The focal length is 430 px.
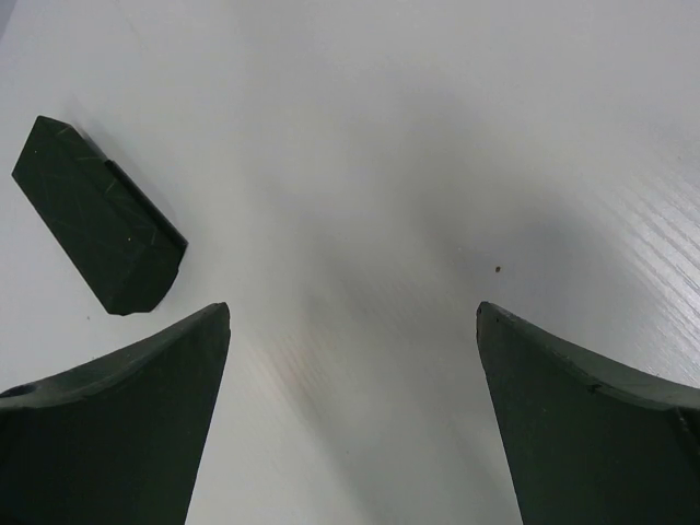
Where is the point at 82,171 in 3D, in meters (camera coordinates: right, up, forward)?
(-0.180, 0.058, 0.286)

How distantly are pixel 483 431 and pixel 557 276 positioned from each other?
7.6cm

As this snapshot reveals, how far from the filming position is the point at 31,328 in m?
0.407

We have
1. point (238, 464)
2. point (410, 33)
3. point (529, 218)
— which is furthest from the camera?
point (238, 464)

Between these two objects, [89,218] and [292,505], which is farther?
[89,218]

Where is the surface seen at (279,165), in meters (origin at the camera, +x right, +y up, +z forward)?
(-0.044, 0.056, 0.259)

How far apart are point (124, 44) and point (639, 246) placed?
1.261 ft

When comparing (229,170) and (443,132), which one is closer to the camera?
(443,132)

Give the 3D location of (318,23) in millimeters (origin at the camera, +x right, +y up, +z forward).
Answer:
(-20, 134, 247)

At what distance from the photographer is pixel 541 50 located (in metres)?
0.185

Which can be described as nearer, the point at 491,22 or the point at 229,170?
the point at 491,22

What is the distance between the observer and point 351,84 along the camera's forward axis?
0.234 m

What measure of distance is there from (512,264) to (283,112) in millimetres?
159

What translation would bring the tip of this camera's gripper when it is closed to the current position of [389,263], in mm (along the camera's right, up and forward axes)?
(19, 15, 69)

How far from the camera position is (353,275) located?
22.9 cm

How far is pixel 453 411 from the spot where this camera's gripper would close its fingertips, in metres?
0.087

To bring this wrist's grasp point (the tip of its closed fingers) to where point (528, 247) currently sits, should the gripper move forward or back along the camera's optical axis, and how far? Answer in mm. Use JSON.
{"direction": "forward", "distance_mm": 36}

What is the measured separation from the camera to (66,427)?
6.7 cm

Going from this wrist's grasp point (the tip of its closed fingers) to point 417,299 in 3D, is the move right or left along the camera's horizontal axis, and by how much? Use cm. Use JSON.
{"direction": "right", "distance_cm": 3.2}

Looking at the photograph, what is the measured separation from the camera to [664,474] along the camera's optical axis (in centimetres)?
6.1

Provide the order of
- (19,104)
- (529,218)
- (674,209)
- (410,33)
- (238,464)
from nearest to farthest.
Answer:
(674,209), (529,218), (410,33), (238,464), (19,104)

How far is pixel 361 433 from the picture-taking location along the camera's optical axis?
0.733ft

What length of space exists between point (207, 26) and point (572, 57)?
0.779ft

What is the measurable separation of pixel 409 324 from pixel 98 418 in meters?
0.154

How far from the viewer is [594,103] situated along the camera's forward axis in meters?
0.174

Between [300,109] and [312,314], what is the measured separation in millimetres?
118

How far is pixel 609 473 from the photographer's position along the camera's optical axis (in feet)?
0.238
